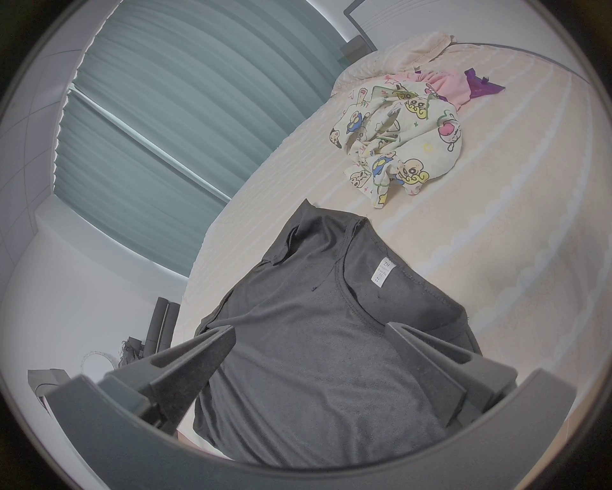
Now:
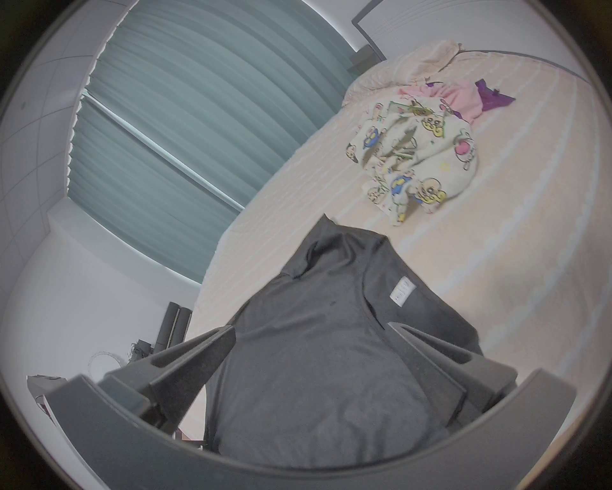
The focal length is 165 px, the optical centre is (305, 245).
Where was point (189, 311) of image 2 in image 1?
[178, 305]
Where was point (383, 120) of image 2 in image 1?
[367, 105]
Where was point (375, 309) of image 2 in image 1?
[356, 292]
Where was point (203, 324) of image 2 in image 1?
[190, 317]
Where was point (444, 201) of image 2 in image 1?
[427, 182]
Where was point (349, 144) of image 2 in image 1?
[333, 130]
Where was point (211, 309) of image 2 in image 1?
[197, 301]
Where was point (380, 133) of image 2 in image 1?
[363, 117]
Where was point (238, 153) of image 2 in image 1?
[225, 144]
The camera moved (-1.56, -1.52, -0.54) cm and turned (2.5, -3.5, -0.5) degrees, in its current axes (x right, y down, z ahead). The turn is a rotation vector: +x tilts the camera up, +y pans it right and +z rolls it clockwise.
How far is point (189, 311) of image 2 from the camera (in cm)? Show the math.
Same point in image 1: (178, 305)
Lens distortion: too large to triangulate
Estimated depth ≈ 194.0 cm
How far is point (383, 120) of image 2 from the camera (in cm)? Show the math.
Same point in image 1: (367, 105)
Lens distortion: too large to triangulate
Estimated depth ≈ 26.1 cm
